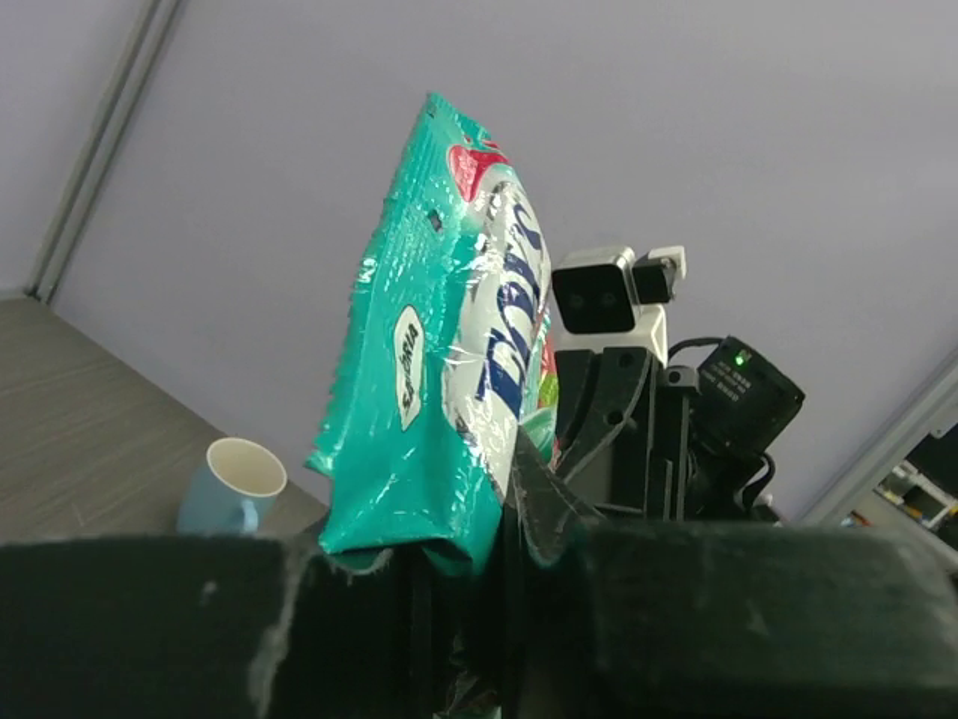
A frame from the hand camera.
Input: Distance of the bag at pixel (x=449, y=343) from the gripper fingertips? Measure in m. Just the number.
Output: 0.054
